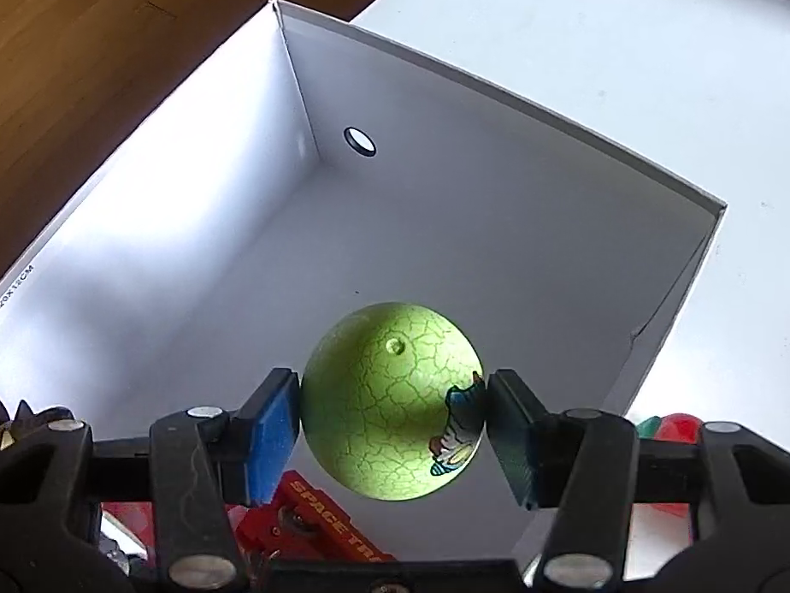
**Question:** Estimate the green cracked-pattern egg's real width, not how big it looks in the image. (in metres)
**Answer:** Roughly 0.038 m.

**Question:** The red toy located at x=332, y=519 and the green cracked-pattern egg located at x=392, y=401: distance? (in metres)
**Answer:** About 0.137 m.

